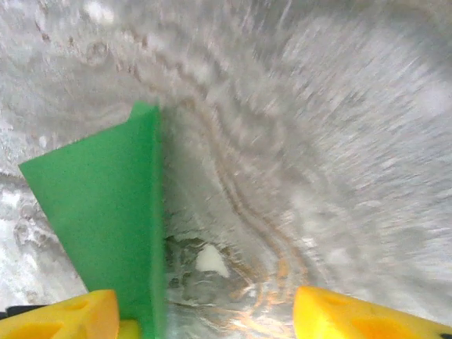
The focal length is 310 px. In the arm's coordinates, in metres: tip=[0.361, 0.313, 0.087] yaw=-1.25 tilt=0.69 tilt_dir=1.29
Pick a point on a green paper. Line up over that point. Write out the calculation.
Green paper: at (96, 187)
Going straight down, the gripper lands at: (286, 249)
Offset right in the image ≈ -0.090 m
Offset up in the image ≈ 0.032 m
Image right, in the arm's axes = (cos(yaw), sin(yaw)) = (cos(-1.25), sin(-1.25)) = (0.315, -0.949)
Image up, in the arm's axes = (-sin(yaw), cos(yaw)) = (0.949, 0.315)
Move = offset right × image right + offset up × image up = -0.090 × (0.315, -0.949) + 0.032 × (0.949, 0.315) = (0.002, 0.095) m
Goal = tip + move = (0.361, 0.313) + (0.002, 0.095) = (0.363, 0.408) m
Length of the move = √(0.002² + 0.095²) = 0.095 m
Already lined up (within 0.02 m)? 0.095 ≥ 0.02, so no
